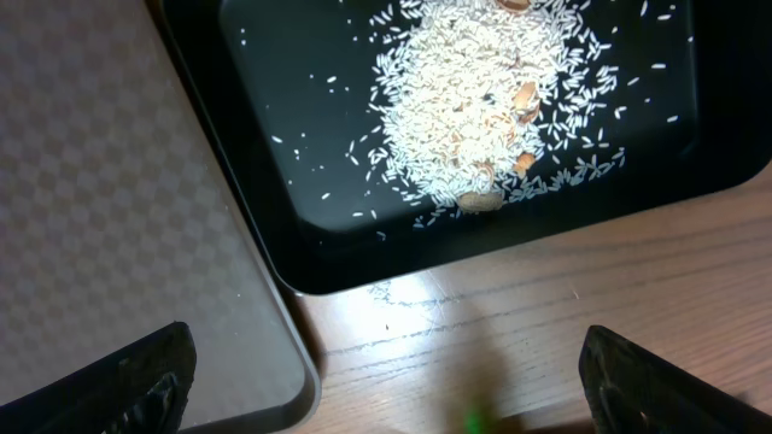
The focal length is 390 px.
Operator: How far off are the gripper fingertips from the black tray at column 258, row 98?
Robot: 19 cm
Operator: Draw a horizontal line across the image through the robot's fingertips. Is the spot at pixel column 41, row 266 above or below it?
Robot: above
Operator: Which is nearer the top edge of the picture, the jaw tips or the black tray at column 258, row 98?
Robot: the black tray at column 258, row 98
